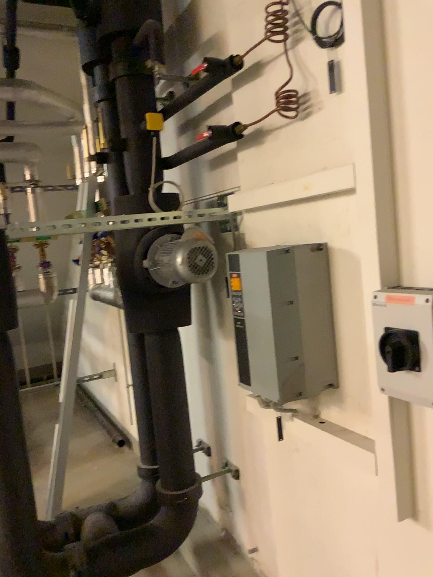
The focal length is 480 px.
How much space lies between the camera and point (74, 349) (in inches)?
135

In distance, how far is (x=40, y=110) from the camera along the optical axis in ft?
9.59

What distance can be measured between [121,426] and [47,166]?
7.02 ft

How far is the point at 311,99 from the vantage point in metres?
1.31

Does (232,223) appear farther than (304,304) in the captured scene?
Yes

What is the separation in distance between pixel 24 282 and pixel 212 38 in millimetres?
2294

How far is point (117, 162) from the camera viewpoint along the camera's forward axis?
2105mm

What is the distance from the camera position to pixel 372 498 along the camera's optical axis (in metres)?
1.30

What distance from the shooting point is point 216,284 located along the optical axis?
2066 millimetres

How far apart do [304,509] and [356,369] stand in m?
0.62

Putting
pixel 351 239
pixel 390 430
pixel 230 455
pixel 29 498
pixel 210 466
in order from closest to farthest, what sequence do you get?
pixel 390 430 < pixel 351 239 < pixel 29 498 < pixel 210 466 < pixel 230 455

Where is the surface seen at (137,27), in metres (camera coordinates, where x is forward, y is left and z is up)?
(1.73, 0.28, 0.92)

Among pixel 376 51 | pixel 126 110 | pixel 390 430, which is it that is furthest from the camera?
pixel 126 110

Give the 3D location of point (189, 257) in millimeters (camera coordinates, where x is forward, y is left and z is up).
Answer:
(1567, 85, 83)

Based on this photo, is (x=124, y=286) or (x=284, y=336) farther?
(x=124, y=286)

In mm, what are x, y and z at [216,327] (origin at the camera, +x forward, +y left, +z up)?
(2174, -5, -203)

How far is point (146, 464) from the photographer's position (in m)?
2.21

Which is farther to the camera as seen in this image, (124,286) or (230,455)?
(230,455)

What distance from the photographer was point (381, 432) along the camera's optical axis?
1.20m

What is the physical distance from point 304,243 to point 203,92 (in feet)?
2.41

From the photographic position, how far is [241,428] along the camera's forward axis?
81.7 inches

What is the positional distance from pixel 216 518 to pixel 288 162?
183cm

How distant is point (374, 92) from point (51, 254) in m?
3.93
